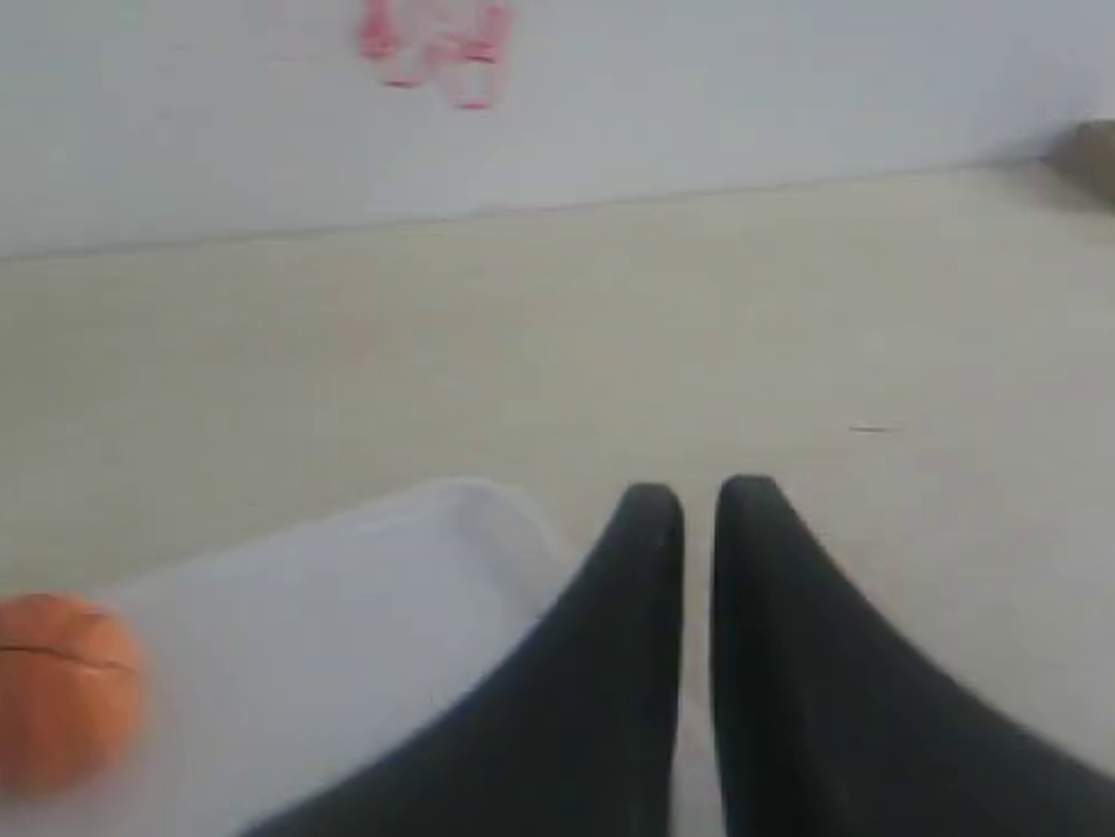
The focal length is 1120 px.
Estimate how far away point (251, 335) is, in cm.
55.5
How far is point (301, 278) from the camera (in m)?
0.602
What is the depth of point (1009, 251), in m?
0.843
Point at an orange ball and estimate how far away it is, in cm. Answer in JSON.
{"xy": [48, 692], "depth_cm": 34.2}
